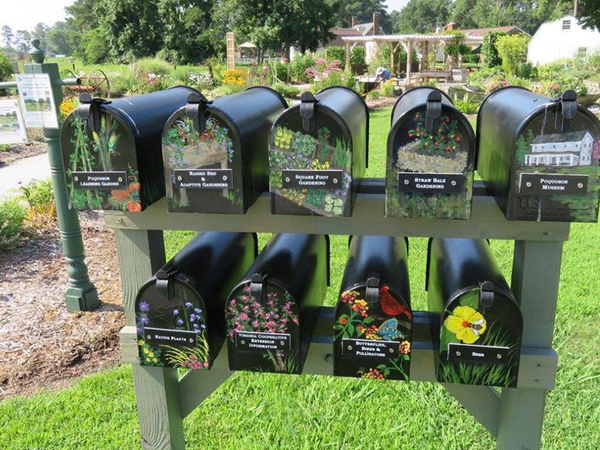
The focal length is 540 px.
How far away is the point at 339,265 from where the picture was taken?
4.22m

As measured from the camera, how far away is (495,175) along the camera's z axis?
4.80ft

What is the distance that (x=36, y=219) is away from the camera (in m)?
5.17

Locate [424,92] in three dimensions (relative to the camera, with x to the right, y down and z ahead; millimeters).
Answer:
(435, -463, 1853)

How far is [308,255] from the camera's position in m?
1.80

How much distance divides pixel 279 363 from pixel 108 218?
0.62m

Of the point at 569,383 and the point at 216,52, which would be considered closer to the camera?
the point at 569,383

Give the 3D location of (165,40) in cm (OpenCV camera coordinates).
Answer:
(-875, -1203, 3512)

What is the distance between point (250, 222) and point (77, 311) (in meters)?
2.76

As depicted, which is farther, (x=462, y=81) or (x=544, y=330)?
(x=462, y=81)

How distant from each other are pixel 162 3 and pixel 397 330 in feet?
125

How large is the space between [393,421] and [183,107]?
195 cm

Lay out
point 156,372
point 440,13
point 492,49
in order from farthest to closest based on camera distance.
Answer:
point 440,13 → point 492,49 → point 156,372

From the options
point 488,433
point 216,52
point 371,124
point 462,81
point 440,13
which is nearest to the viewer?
point 488,433

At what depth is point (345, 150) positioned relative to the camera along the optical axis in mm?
1284

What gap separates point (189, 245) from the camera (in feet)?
5.82

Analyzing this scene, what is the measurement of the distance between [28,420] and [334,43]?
5390 centimetres

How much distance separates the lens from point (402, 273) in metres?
1.62

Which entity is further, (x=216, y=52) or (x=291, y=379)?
(x=216, y=52)

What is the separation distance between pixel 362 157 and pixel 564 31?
37.2 metres

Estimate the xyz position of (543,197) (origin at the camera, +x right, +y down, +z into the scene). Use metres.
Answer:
(0.57, -0.06, 1.23)

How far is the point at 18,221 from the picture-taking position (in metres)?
4.83

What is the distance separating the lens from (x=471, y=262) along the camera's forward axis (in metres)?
1.57
